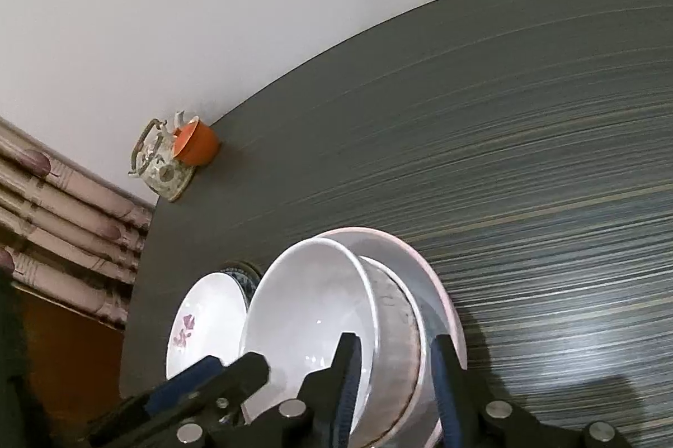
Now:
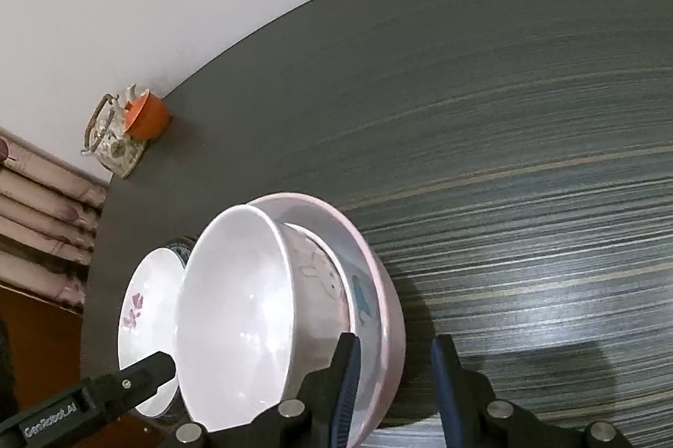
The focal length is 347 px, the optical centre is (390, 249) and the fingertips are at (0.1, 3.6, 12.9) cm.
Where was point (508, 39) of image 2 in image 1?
[555, 75]
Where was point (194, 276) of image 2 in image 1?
[265, 302]
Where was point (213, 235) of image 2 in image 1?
[286, 264]
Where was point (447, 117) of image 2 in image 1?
[501, 153]
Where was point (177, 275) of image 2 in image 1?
[233, 298]
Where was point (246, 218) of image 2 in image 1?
[323, 249]
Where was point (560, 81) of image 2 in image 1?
[605, 117]
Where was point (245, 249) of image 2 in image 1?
[317, 278]
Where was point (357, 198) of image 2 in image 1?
[417, 231]
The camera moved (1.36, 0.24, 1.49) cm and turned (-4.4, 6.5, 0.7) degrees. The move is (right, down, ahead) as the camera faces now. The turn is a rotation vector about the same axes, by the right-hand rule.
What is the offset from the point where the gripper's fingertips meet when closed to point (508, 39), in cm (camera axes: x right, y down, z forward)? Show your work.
Same point in image 1: (555, 75)
Lens distortion: too large to triangulate
Depth by eye ≈ 23.3 cm
Right of the camera ≈ 9.6 cm
Down from the camera ≈ -17.2 cm
Offset = (right, down, depth) − fingertips = (9.6, -17.2, 23.3) − (0.1, 3.6, 12.9) = (9.5, -20.8, 10.4) cm
Would the fingertips close on that exact spot? no
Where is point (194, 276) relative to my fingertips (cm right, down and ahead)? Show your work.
Same point in image 1: (265, 302)
Lens distortion: too large to triangulate
Depth by eye ≈ 15.9 cm
Right of the camera ≈ -10.2 cm
Down from the camera ≈ 1.4 cm
Offset = (right, down, depth) − fingertips = (-10.2, 1.4, 15.9) − (0.1, 3.6, 12.9) = (-10.3, -2.2, 3.0) cm
Would the fingertips close on that exact spot? no
